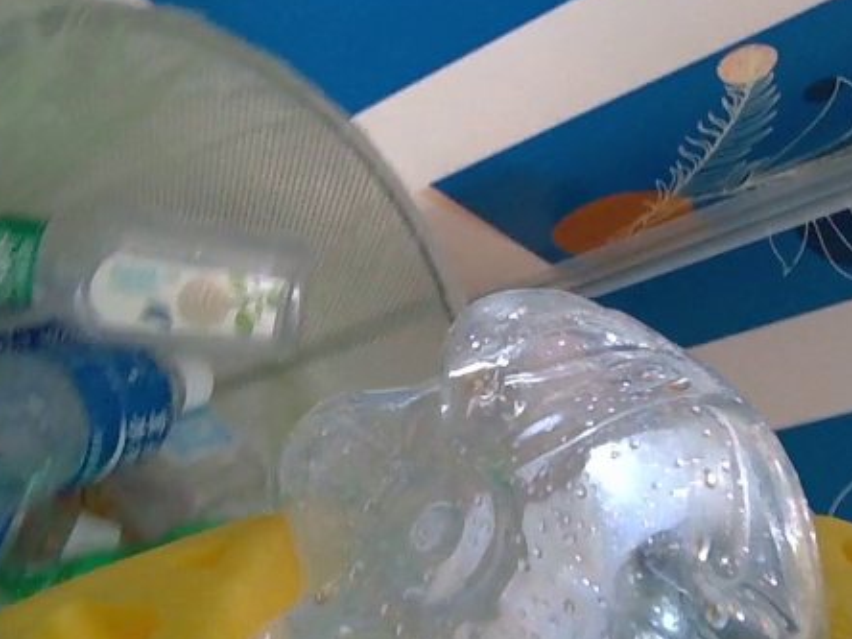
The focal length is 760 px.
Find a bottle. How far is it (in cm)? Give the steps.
Pixel: (146, 281)
Endpoints: (97, 335), (108, 216)
Apparent size = √((108 - 97)² + (335 - 216)²) = 120 px
True size ≈ 5.2 cm
Distance from the camera = focal length · true size / apparent size = 760 · 5.2 / 120 = 32.9 cm
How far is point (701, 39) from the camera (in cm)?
59.4
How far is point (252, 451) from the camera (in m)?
0.42
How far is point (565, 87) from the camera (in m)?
0.62
